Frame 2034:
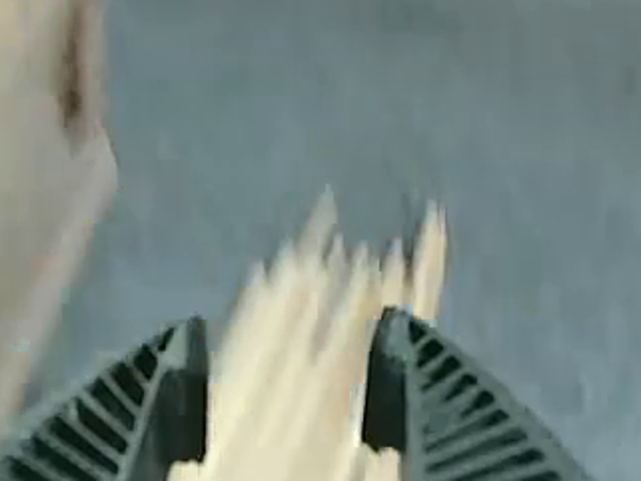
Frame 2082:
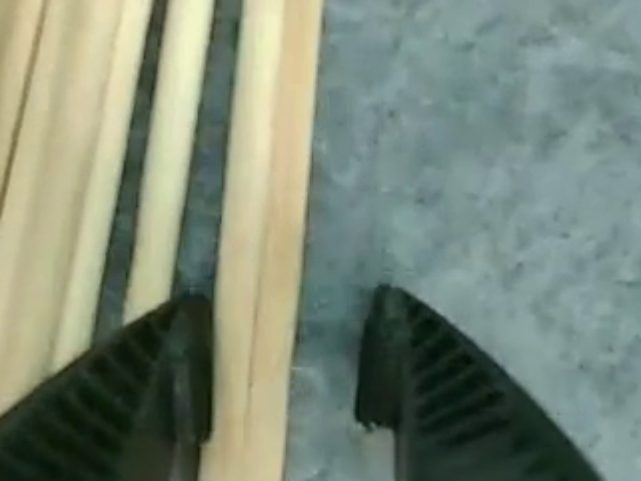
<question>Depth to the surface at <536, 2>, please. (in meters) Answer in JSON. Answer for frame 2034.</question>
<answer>{"result_m": 0.43}</answer>
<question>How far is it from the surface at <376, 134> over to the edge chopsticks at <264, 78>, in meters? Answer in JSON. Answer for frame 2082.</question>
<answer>{"result_m": 0.02}</answer>
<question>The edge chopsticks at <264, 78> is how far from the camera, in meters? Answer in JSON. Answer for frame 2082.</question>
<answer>{"result_m": 0.13}</answer>
